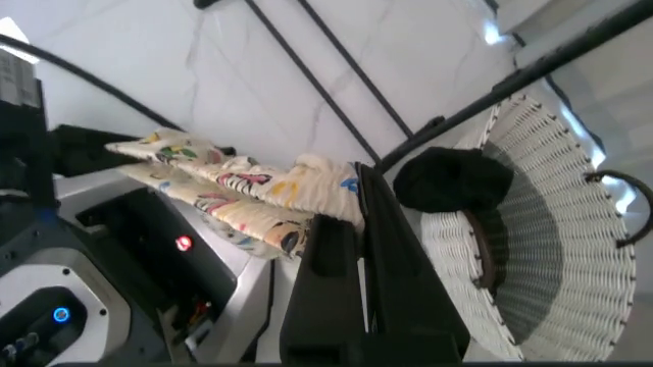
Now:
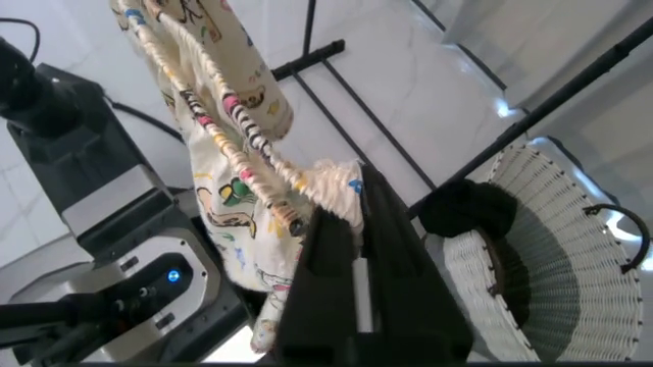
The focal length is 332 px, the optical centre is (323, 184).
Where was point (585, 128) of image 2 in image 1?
[581, 61]
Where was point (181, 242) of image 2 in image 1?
[63, 270]
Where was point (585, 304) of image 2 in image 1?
[568, 274]
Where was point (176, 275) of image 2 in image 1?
[64, 314]
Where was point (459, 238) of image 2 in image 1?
[441, 215]
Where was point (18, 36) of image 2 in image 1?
out of view
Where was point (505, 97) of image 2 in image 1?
[496, 19]
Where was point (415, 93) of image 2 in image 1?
[392, 15]
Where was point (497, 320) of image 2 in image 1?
[479, 309]
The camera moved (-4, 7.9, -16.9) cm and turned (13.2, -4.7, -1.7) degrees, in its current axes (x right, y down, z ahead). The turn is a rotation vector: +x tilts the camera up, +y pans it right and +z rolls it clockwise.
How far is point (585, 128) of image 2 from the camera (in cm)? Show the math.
Match in image 1: (581, 61)
Lens distortion: small
With the camera's turn undone = (581, 61) rotated by (-13.2, 4.7, 1.7) degrees = (614, 145)
Shift in x = 614 - 585 = 29 px
Pixels from centre = 614 - 323 = 291 px
Depth = (focal length × move right - pixels from centre × move ahead) / shift = (332 × (-4) - 291 × (-16.9)) / 29 = (-1328 - (-4917.9)) / 29 = 3589.9 / 29 = 123.8 cm
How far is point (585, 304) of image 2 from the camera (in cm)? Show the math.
Match in image 1: (568, 274)
Lens distortion: small
With the camera's turn undone = (568, 274) rotated by (-13.2, 4.7, 1.7) degrees = (638, 383)
Shift in y = 383 - 304 = 79 px
Pixels from centre = 383 - 184 = 199 px
Depth = (focal length × move down - pixels from centre × move ahead) / shift = (332 × 7.9 - 199 × (-16.9)) / 79 = (2622.8 - (-3363.1)) / 79 = 5985.9 / 79 = 75.8 cm
